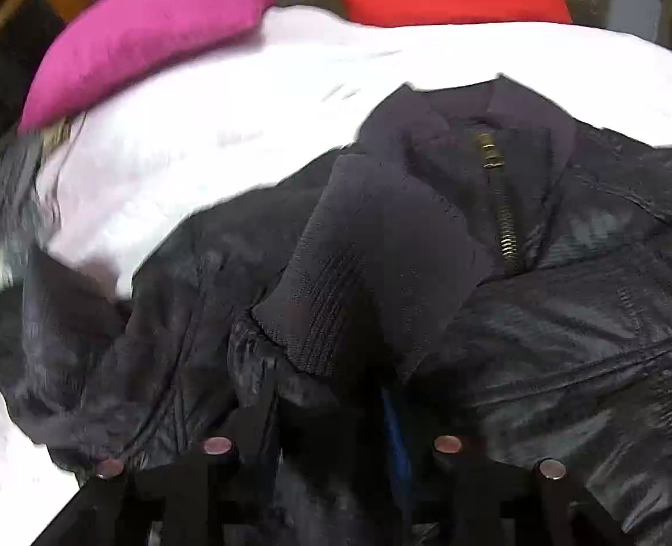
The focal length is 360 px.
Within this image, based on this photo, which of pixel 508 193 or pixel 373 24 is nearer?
pixel 508 193

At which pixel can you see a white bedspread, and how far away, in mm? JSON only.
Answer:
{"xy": [271, 80], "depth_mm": 338}

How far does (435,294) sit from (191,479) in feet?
0.316

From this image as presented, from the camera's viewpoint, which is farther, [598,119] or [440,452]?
[598,119]

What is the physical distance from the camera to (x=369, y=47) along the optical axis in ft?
1.231

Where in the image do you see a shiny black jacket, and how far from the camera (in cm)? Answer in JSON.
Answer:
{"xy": [618, 330], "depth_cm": 13.0}

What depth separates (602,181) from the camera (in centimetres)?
19.0

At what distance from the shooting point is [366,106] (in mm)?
327

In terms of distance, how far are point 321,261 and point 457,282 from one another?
49 mm

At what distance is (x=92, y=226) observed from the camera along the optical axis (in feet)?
1.186

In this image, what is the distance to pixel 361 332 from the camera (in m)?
0.121

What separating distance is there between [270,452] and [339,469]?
0.119 ft

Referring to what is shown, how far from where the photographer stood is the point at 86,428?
0.162 meters

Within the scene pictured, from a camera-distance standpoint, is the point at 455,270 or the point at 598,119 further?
the point at 598,119

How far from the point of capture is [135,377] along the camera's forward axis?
0.600 feet

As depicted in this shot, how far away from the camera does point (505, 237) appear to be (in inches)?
7.33

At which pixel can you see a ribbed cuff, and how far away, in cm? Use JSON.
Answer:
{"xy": [363, 289], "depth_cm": 12.1}

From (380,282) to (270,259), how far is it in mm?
110

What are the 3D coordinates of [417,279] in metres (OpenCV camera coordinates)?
(0.028, 0.002, 0.122)

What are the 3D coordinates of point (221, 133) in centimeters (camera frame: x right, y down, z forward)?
(-12.4, -15.3, 35.4)

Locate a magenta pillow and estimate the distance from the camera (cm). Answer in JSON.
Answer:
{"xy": [155, 28], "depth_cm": 27.7}

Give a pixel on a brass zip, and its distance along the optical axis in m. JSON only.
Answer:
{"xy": [500, 202], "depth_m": 0.196}
